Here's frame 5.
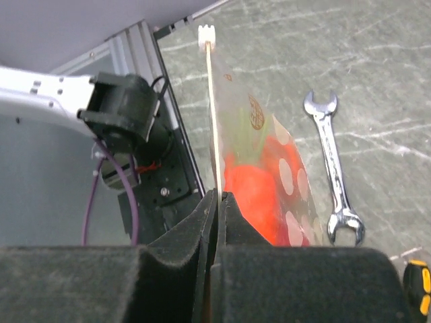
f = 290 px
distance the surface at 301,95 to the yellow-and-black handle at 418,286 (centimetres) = 28.3
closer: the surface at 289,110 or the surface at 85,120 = surface at 85,120
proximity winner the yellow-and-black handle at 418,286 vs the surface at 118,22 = yellow-and-black handle at 418,286
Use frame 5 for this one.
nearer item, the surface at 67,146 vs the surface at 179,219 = surface at 179,219
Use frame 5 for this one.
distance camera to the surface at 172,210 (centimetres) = 42.8
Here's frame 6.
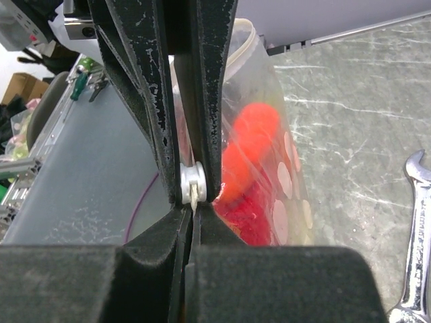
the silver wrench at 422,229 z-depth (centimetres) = 30.8
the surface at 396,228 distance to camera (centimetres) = 32.3
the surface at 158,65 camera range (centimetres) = 9.3
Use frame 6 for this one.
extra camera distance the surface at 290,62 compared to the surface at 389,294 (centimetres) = 24.7
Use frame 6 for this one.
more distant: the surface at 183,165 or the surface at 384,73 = surface at 384,73
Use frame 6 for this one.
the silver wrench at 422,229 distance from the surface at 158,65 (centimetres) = 33.3
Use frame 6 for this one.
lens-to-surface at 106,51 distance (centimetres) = 12.9
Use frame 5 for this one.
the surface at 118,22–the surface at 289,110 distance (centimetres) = 40.7
